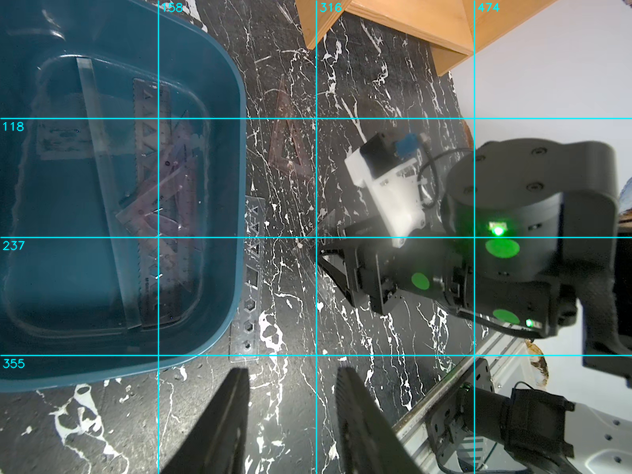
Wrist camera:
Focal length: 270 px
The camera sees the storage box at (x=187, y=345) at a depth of 18.6 cm.
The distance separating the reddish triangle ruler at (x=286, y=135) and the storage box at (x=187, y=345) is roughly 24.4 cm.
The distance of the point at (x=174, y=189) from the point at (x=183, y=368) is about 15.3 cm.
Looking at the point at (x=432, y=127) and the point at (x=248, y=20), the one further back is the point at (x=432, y=127).
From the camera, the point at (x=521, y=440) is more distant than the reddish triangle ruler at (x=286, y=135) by 6.0 cm.
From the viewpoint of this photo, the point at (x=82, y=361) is 15.5 cm away.
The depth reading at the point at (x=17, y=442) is 16.4 cm.
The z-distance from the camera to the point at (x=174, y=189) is 23.8 cm.
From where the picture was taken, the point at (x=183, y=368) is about 23.0 cm away.
